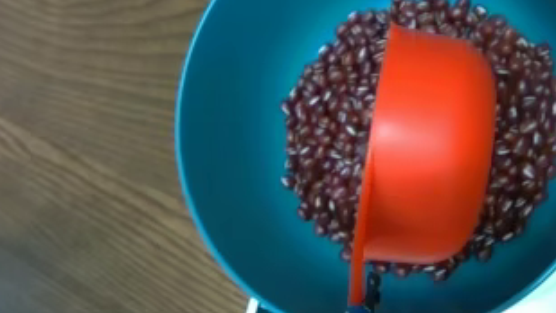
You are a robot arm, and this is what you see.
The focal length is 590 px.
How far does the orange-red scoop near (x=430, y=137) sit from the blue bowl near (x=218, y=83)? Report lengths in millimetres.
Roughly 133 mm in a straight line.
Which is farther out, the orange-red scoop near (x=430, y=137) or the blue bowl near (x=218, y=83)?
The blue bowl is further.
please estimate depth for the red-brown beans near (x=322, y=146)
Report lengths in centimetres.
It's 26.6 cm away.
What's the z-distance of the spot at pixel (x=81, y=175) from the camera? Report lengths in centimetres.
I'd estimate 40.3 cm.
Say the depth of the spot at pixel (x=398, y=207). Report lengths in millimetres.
145 mm.
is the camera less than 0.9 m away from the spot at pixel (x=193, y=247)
yes
